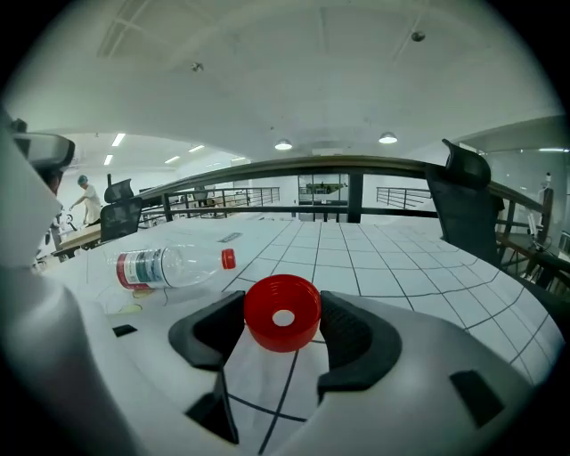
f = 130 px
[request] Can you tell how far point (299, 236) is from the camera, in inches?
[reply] About 14.8 inches
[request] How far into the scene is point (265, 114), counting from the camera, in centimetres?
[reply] About 333.3 centimetres
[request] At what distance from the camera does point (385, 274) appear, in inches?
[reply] About 7.3 inches
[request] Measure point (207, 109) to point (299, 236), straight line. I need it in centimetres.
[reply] About 379.4 centimetres
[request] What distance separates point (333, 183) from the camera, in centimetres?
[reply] About 691.9 centimetres
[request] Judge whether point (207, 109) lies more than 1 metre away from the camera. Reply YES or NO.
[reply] YES
